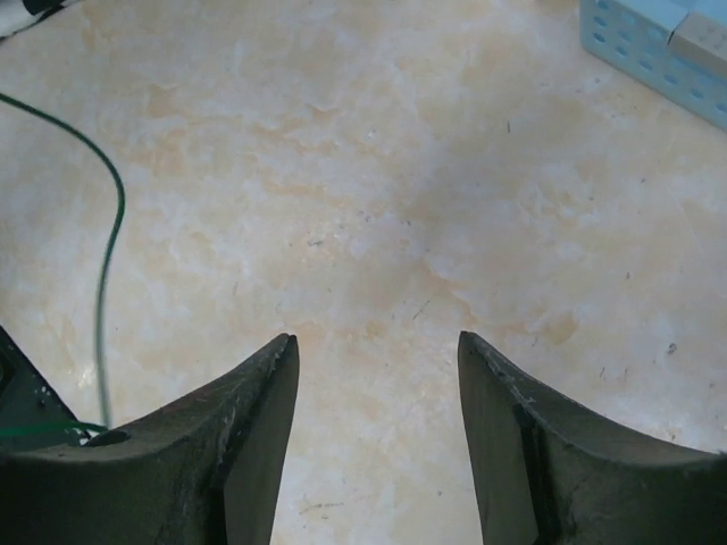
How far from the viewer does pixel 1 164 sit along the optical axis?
471 mm

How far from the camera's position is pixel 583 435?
0.073m

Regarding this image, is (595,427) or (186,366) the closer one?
(595,427)

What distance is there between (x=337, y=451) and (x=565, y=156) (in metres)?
0.230

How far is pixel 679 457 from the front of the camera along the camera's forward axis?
60 millimetres

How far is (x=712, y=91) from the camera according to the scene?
0.225 metres

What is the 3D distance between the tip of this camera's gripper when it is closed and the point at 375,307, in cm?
16.9

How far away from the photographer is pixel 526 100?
0.971ft

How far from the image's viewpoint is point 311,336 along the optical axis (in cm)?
33.2

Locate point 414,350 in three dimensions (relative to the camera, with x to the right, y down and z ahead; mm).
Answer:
(32, 48, 304)

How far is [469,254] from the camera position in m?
0.298

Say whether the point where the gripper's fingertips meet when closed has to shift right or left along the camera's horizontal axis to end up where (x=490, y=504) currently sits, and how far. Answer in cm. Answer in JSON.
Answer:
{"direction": "right", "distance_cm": 2.3}

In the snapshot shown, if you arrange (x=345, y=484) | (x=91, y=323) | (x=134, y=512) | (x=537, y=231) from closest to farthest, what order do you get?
(x=134, y=512), (x=537, y=231), (x=345, y=484), (x=91, y=323)

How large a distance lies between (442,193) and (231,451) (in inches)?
9.80

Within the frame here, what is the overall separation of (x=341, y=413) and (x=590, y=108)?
242 millimetres

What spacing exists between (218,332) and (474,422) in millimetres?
269

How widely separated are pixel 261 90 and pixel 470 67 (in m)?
0.156

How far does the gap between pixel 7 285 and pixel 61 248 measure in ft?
0.230

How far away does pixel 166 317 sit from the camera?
1.243 feet

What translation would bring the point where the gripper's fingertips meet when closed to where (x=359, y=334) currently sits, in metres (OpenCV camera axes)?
(-0.007, 0.019, 0.170)

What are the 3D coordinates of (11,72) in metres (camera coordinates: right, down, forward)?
(-0.332, -0.190, 0.480)

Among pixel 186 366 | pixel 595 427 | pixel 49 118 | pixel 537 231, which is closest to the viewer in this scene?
pixel 595 427

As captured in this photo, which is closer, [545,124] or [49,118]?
[545,124]

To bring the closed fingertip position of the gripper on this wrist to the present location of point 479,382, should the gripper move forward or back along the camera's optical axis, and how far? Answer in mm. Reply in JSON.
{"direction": "back", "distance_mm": 30}

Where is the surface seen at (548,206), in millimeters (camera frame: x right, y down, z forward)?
(109, -39, 284)

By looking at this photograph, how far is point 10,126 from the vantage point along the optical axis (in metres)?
0.472

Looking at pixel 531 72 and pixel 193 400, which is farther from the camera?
pixel 531 72
